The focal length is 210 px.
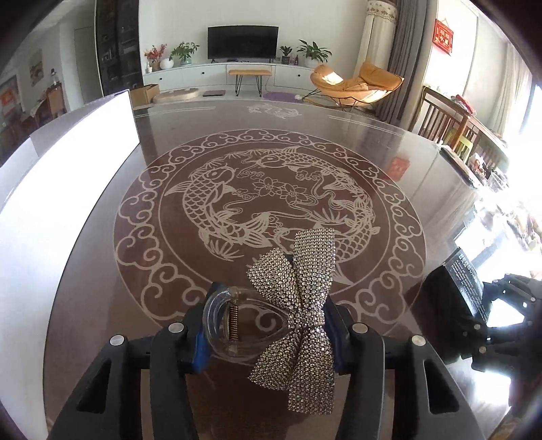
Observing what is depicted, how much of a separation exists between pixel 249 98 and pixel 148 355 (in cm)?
252.6

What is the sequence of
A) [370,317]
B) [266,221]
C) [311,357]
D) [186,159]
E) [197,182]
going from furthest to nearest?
[186,159] > [197,182] > [266,221] > [370,317] > [311,357]

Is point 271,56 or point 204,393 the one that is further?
point 271,56

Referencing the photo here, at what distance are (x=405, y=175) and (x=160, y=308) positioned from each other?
0.381 metres

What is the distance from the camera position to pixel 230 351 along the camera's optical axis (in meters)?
0.118

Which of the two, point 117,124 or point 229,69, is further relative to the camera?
point 229,69

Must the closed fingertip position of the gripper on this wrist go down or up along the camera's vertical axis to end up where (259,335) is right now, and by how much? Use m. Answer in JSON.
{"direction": "down", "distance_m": 0.035}

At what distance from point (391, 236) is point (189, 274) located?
0.204 metres

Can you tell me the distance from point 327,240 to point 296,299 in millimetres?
39

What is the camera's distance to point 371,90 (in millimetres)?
1312

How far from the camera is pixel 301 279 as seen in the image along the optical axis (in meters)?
0.099

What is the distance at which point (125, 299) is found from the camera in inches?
5.52

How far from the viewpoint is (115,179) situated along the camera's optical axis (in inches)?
9.11

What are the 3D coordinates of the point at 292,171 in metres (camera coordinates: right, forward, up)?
(0.034, 0.250, 0.080)

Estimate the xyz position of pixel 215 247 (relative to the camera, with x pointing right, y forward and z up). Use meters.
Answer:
(-0.043, 0.177, -0.010)

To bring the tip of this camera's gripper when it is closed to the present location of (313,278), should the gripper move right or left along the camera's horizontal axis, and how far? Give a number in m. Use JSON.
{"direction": "right", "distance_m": 0.024}

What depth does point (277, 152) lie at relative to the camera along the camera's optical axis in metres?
0.277

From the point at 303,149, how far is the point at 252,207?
14.5 centimetres

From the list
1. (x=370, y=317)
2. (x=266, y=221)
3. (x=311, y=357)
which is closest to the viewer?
(x=311, y=357)

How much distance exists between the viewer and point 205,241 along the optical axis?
18.0 centimetres

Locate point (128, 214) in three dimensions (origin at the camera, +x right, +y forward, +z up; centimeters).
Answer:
(-15.1, 19.4, 2.3)

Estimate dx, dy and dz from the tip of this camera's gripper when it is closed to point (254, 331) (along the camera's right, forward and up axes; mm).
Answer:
(-7, 5, -33)

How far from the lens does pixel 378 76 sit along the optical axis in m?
1.459

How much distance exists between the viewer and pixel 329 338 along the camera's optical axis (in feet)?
0.260

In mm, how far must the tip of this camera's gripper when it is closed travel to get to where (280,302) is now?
38

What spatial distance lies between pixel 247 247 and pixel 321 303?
100mm

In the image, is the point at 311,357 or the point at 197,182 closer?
the point at 311,357
